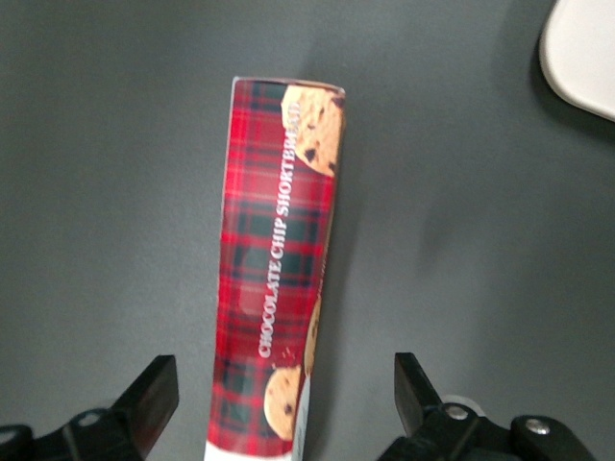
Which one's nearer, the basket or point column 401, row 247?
I don't see the basket anywhere in the frame.
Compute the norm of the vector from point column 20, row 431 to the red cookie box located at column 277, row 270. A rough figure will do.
~85 millimeters
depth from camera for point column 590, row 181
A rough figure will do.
About 212 millimeters from the camera.
